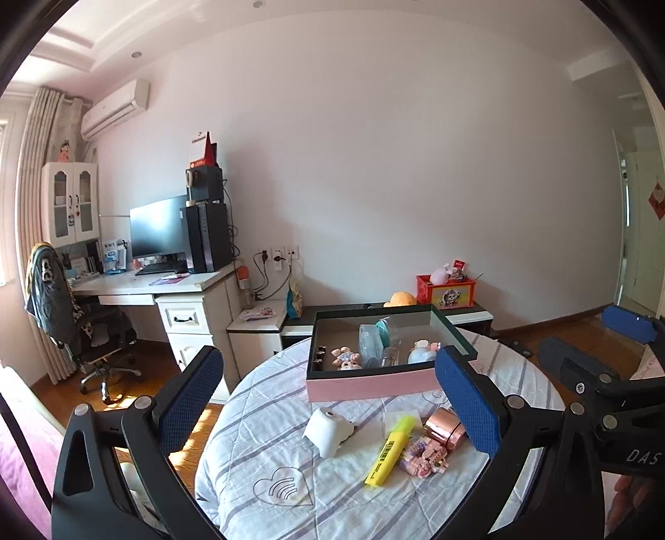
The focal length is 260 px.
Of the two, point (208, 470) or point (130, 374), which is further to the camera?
point (130, 374)

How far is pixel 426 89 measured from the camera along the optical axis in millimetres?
1278

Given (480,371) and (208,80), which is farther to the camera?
(208,80)

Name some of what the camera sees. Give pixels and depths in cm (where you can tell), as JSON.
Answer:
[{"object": "rose-gold cylinder", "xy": [444, 429], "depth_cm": 24.3}, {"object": "pink box", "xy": [373, 384], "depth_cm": 35.6}, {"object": "white gadget", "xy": [328, 431], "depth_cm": 26.0}, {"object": "pink brick toy", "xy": [423, 454], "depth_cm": 22.1}, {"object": "office chair", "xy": [83, 332]}, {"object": "yellow highlighter", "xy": [390, 450], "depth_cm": 23.4}]

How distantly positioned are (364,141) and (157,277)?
1.47 m

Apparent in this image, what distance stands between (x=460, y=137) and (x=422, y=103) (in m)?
0.34

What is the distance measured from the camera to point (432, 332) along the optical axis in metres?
0.54

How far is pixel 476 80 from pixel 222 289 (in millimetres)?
2216

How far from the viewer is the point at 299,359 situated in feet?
1.58

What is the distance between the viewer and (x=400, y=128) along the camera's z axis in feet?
4.45

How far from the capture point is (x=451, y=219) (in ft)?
4.80

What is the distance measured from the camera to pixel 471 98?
1263 millimetres

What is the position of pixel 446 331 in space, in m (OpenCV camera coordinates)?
(0.247, 0.119, 0.480)

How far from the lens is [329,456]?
25.4 centimetres

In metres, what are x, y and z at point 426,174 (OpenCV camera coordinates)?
(0.613, -0.614, 1.411)

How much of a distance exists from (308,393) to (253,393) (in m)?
0.10

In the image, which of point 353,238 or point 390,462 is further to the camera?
point 353,238

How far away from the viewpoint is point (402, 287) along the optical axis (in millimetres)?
1570
